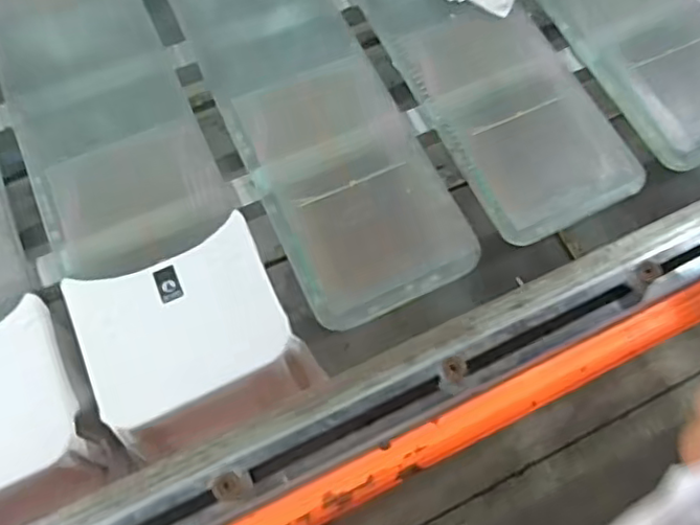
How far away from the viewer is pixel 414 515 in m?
1.378

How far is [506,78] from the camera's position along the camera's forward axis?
805 millimetres

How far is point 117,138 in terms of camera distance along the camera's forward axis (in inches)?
32.03

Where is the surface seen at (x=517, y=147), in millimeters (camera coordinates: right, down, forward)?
(207, -141, 773)

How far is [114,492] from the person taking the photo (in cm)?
66.1

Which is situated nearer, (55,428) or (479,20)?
(55,428)

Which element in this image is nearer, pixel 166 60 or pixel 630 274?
pixel 630 274

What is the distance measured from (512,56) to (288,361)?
0.481m

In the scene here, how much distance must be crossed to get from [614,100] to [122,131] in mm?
621

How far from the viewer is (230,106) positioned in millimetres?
819

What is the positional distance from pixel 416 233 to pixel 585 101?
0.283m

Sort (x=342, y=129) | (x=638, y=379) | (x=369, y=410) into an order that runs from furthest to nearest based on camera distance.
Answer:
(x=638, y=379)
(x=342, y=129)
(x=369, y=410)

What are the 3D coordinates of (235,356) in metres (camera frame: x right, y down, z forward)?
(-0.117, 0.097, 0.706)

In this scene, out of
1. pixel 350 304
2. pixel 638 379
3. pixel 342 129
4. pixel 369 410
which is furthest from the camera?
pixel 638 379

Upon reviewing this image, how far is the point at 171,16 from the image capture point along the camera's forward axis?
876mm

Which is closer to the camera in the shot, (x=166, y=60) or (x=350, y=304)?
(x=350, y=304)

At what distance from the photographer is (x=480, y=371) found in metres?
0.655

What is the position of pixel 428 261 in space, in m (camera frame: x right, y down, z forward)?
(0.090, -0.001, 0.726)

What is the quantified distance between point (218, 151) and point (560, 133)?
1.378 ft

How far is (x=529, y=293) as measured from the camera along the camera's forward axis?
704mm

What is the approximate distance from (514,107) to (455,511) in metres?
0.941

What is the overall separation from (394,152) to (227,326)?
279mm

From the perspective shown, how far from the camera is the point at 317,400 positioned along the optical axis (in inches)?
26.95
